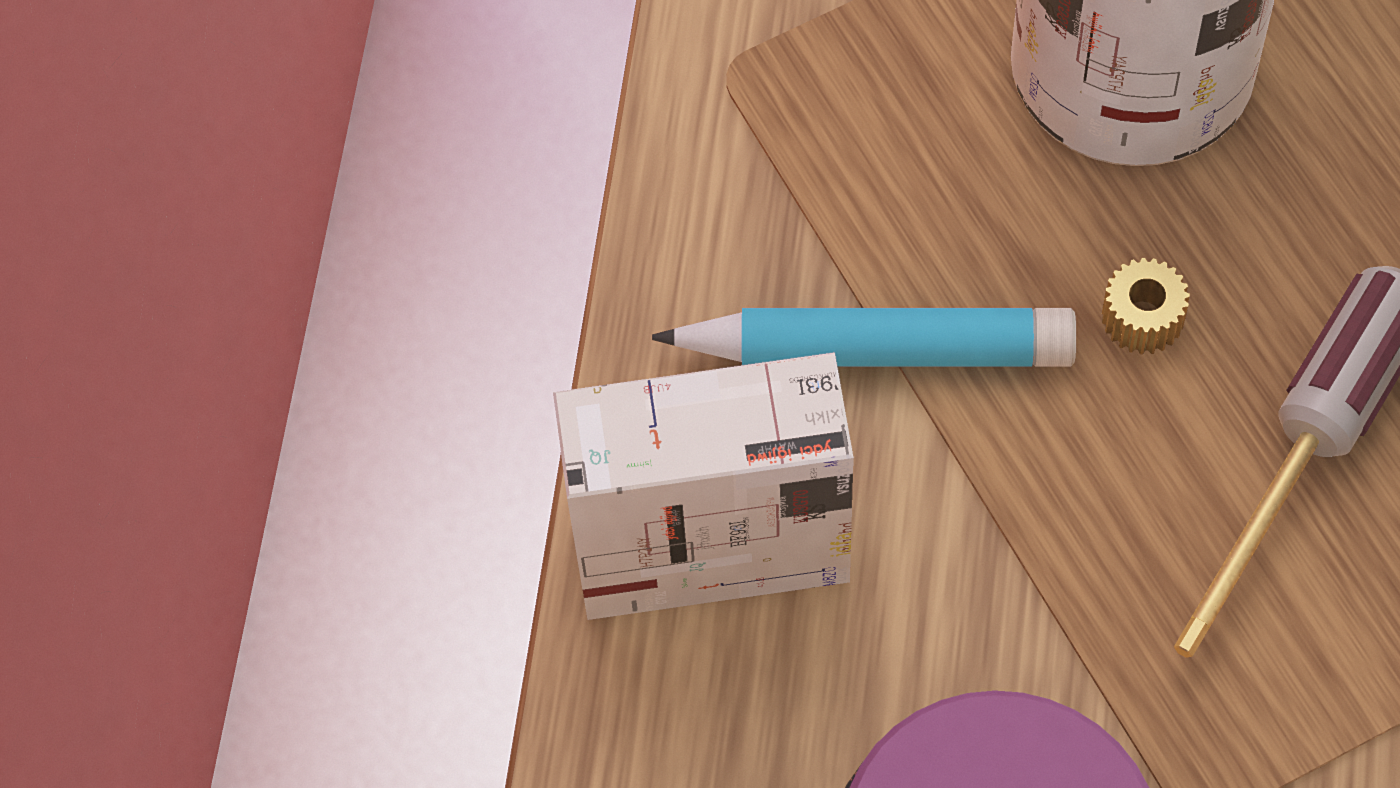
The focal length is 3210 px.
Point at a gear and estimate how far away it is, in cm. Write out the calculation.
Pixel: (1149, 290)
Endpoints: (1135, 349), (1155, 259)
Size in pixels = √((1155 - 1135)² + (349 - 259)²) = 92 px
Actual size ≈ 2.7 cm
Depth = focal length · actual size / size in pixels = 3210 · 2.7 / 92 = 94.2 cm
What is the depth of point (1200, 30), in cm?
89.3
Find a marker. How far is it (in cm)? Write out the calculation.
Pixel: (888, 336)
Endpoints: (652, 337), (1075, 337)
Size in pixels = 1075 - 652 = 423 px
Actual size ≈ 12.2 cm
Depth = focal length · actual size / size in pixels = 3210 · 12.2 / 423 = 92.6 cm
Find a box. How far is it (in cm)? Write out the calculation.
Pixel: (708, 485)
Endpoints: (568, 506), (852, 465)
Size in pixels = √((852 - 568)² + (506 - 465)²) = 287 px
Actual size ≈ 7.5 cm
Depth = focal length · actual size / size in pixels = 3210 · 7.5 / 287 = 83.9 cm
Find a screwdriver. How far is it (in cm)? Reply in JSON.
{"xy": [1321, 414], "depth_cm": 90.0}
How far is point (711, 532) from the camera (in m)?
0.863
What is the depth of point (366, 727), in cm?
155.8
